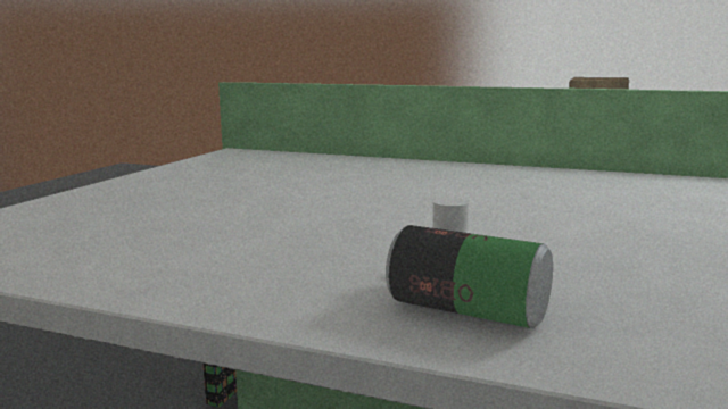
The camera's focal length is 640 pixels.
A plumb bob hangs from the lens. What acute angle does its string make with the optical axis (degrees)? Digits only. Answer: 76
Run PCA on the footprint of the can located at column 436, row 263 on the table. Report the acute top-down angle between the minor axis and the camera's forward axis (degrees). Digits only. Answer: 29
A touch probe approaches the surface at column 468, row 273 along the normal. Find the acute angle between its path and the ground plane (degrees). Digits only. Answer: 22
